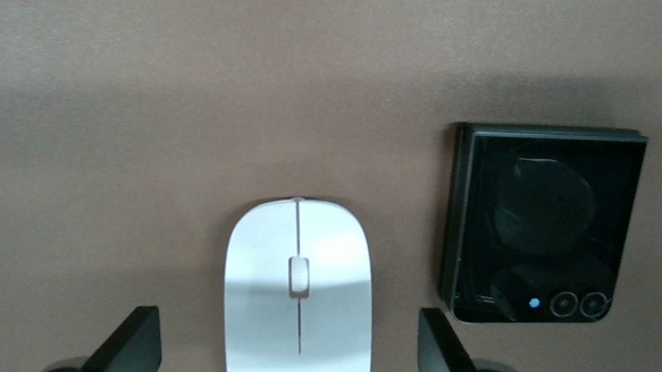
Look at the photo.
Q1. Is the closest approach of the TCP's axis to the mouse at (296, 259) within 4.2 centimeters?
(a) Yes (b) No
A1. a

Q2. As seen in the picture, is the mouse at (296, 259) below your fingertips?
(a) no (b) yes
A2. a

